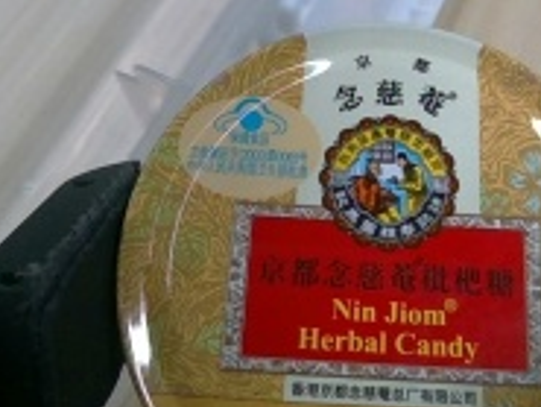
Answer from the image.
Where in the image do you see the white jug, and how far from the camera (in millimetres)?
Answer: This photo doesn't show any white jug.
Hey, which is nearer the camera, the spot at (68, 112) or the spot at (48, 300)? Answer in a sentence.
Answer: Of the spot at (68, 112) and the spot at (48, 300), nearest the camera position is the spot at (48, 300).
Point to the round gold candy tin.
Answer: (384, 279)
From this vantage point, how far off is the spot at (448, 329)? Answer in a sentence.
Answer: Looking through the camera, the spot at (448, 329) is about 76 millimeters away.
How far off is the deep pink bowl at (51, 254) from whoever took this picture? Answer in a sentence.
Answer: I don't see the deep pink bowl anywhere in the frame.
